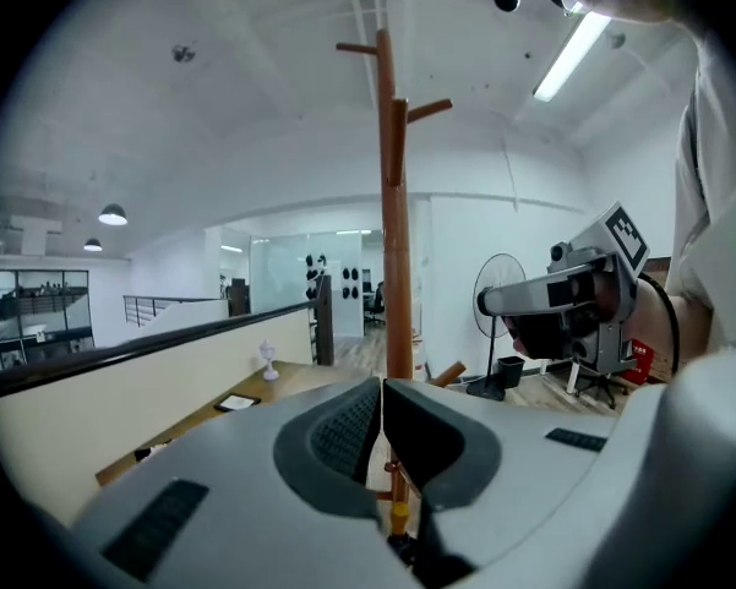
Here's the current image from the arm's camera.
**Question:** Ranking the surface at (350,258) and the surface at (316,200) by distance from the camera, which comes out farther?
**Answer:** It would be the surface at (350,258).

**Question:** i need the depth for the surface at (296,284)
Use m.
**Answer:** It's 4.17 m away.

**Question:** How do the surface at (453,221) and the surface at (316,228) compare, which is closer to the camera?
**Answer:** The surface at (453,221), by the look of it.

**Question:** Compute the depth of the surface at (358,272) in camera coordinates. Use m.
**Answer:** It's 3.97 m away.

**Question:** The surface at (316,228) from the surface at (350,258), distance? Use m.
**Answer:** Roughly 1.05 m.

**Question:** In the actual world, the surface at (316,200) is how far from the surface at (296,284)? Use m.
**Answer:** Around 2.56 m, point to point.

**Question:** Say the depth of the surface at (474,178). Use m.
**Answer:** I'd say 1.69 m.

